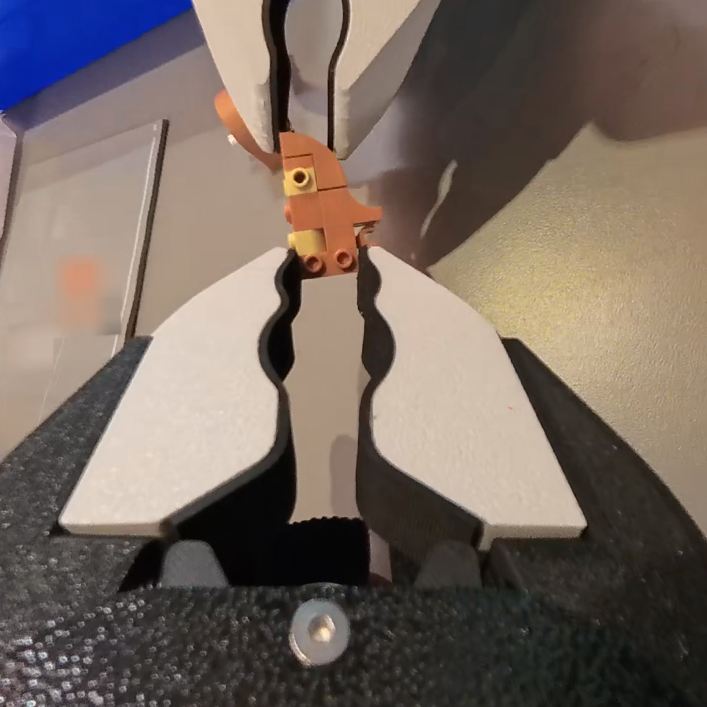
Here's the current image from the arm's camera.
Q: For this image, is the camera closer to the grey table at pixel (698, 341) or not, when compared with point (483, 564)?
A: no
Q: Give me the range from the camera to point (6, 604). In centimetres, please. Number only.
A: 5.6
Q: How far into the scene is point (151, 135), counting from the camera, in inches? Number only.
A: 10.0
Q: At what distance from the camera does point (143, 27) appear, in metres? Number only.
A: 0.273
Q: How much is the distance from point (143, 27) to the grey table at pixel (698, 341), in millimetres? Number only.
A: 324
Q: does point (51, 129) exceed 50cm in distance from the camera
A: no
